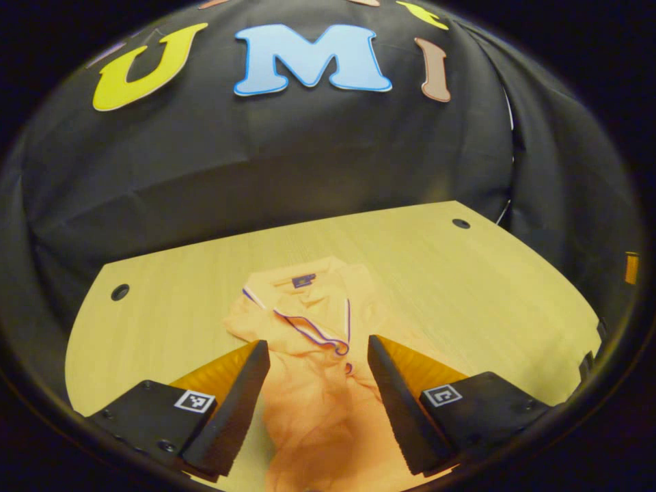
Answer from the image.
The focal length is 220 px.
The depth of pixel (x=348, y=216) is 23.5 inches.
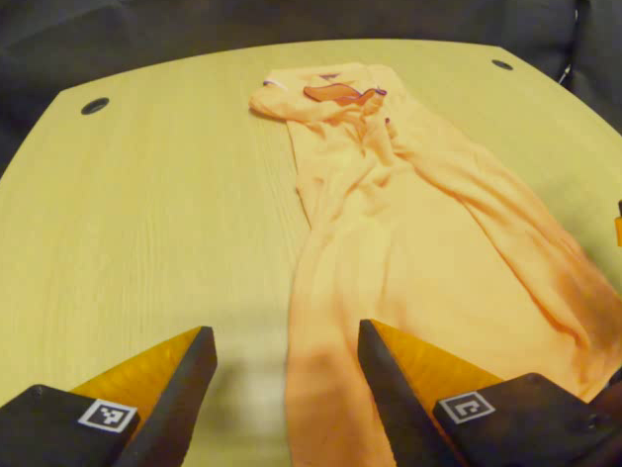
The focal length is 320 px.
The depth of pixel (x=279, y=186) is 12.1 inches.
